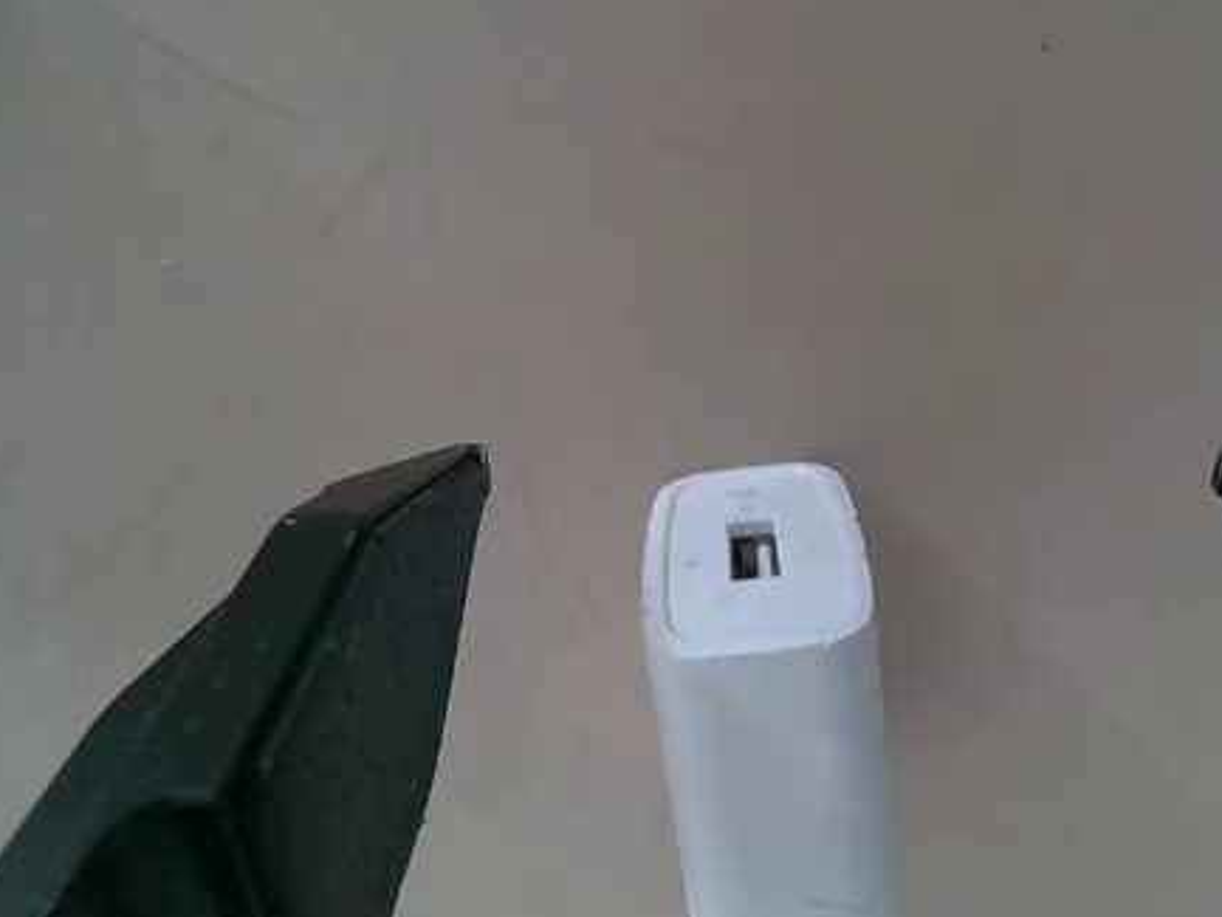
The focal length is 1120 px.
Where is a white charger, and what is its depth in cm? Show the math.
Pixel: (771, 763)
Endpoints: (663, 747), (882, 726)
Apparent size = √((882 − 663)² + (747 − 726)²) = 220 px
Physical size ≈ 2.1 cm
Depth = focal length × physical size / apparent size = 1120 × 2.1 / 220 = 10.7 cm
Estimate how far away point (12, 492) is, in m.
0.138
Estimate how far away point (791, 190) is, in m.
0.126
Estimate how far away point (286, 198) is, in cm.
12.5
